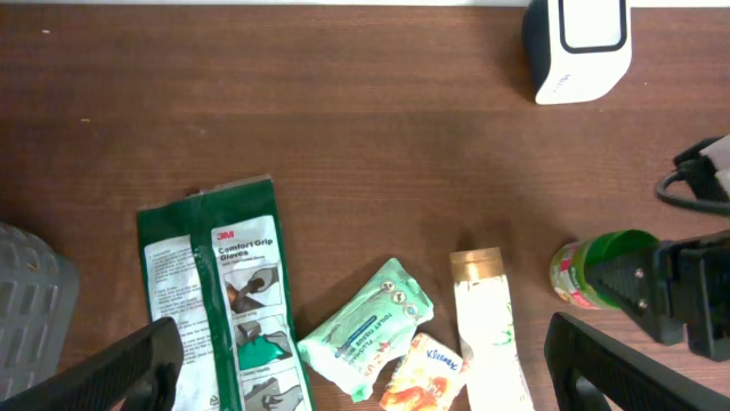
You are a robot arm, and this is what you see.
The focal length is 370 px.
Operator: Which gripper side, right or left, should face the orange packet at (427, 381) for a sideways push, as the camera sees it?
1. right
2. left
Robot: 1.
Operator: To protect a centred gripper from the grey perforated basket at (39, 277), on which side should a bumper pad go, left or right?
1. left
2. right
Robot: 1.
